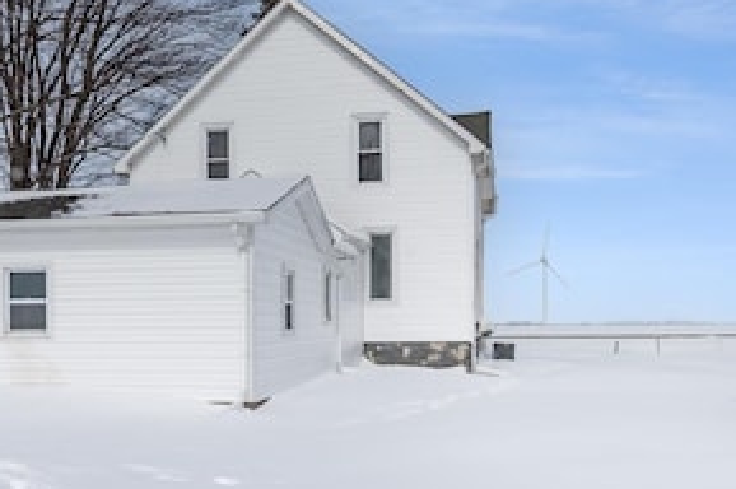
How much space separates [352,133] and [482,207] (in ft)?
27.3

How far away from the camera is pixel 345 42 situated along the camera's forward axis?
24.9m

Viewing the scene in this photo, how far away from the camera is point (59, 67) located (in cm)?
2761

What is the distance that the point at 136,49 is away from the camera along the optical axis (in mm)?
28114

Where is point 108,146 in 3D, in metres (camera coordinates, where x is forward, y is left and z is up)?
(28.74, 7.96, 3.03)

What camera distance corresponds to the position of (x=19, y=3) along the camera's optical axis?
86.9 ft

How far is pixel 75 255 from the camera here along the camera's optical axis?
16601 mm

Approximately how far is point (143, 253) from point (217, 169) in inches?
353

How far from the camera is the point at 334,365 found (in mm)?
23056

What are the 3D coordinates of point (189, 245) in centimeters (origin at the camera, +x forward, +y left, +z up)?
(1641, 311, -2)

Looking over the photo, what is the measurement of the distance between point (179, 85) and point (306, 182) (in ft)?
37.8

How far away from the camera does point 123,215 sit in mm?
16163

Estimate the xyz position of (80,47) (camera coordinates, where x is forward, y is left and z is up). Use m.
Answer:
(27.87, 8.53, 5.87)

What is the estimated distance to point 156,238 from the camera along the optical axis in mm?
16430

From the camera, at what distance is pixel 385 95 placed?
81.6 ft
